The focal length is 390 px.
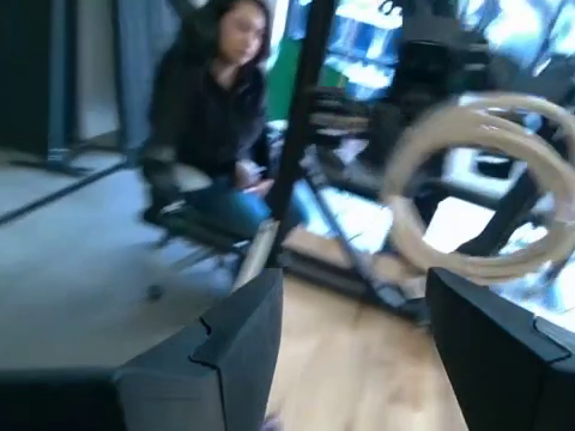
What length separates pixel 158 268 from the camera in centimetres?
194.3

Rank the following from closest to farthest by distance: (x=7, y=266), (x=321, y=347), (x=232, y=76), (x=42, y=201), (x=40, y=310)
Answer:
(x=321, y=347)
(x=232, y=76)
(x=40, y=310)
(x=7, y=266)
(x=42, y=201)

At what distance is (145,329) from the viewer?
5.323ft

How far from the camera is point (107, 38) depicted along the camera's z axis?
2645mm

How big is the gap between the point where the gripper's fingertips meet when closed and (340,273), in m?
0.676

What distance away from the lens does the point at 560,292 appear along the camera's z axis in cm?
228.0

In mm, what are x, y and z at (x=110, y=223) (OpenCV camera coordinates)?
(-948, 42, 2192)

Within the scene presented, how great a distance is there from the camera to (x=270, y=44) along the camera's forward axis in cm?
124.5

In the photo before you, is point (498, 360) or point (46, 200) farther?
point (46, 200)

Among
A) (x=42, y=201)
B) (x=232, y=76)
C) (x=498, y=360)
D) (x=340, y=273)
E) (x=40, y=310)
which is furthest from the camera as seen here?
(x=42, y=201)

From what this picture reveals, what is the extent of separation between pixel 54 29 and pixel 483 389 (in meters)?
2.767

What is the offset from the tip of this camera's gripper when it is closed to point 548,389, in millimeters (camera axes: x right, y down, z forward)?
(18, 8, -53)

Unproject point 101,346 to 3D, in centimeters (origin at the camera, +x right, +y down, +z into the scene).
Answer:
(-69.9, 49.6, 152.9)

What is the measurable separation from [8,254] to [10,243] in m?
0.085

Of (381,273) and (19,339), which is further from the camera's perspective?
(19,339)

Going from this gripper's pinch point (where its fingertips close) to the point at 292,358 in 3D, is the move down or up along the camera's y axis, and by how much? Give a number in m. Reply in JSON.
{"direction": "down", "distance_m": 0.200}

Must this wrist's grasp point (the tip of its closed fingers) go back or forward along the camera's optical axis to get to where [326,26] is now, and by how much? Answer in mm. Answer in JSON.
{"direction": "forward", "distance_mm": 426}

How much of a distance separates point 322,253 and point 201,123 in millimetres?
735

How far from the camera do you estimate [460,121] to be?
11.15 inches

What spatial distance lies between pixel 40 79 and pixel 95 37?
42.9 cm

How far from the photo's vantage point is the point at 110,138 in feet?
10.114

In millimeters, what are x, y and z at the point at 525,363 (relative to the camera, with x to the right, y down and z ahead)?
(39, 24, 60)

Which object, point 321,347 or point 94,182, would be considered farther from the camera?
point 94,182

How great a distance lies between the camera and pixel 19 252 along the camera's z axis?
1.890 metres

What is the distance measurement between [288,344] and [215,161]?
2.986 ft

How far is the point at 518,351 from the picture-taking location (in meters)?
0.062

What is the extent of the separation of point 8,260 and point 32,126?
1.071 metres
